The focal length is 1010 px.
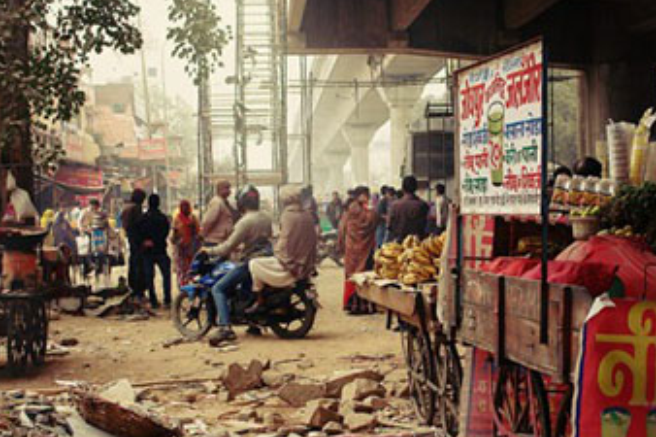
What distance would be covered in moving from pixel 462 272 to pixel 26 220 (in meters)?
8.37

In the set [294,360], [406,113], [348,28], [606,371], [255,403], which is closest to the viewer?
[606,371]

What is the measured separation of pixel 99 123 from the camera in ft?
220

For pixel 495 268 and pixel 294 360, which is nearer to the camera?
pixel 495 268

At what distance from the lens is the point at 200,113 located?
29284 mm

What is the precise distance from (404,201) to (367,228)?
76cm

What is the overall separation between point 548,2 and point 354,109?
35.7 metres

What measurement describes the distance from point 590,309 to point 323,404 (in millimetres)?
4546

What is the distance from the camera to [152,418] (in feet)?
24.4

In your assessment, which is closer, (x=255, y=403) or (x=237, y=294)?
(x=255, y=403)

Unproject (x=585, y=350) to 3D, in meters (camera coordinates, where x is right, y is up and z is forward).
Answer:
(1.05, -0.54, 4.10)

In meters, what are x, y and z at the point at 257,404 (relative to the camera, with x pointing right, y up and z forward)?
(-0.65, -1.71, 9.32)

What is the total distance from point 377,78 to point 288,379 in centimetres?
3360

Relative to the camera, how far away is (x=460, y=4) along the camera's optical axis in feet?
65.3

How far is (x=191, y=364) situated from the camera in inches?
463

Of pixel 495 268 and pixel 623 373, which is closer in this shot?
pixel 623 373

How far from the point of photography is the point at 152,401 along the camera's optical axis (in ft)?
31.8

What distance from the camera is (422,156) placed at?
27.8 m

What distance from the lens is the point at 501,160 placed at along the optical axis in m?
5.20

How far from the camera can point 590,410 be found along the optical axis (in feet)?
13.4

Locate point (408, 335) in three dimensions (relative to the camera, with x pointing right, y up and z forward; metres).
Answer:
(0.71, -1.02, 8.83)

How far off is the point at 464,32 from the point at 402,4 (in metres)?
2.59

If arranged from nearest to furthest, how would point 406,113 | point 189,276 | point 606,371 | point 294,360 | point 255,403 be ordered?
point 606,371 < point 255,403 < point 294,360 < point 189,276 < point 406,113
